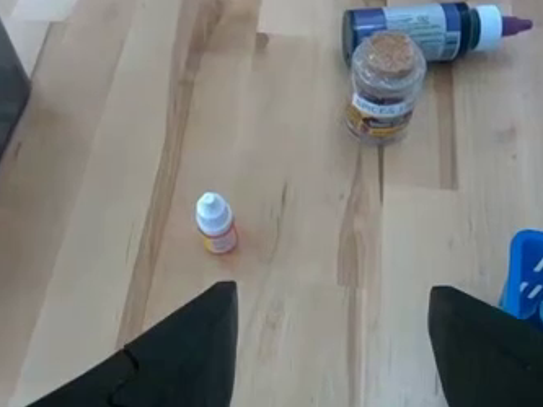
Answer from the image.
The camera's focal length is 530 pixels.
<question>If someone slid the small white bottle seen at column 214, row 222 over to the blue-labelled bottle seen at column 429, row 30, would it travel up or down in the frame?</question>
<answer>up</answer>
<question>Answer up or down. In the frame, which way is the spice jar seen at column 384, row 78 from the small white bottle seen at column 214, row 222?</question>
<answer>up</answer>
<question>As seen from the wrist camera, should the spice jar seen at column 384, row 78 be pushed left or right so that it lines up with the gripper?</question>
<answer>left</answer>
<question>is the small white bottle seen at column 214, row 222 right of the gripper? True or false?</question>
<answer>false</answer>
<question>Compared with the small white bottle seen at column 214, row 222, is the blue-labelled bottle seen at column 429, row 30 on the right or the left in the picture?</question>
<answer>right</answer>
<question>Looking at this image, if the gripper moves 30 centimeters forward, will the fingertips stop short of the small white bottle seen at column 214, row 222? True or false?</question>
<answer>false</answer>
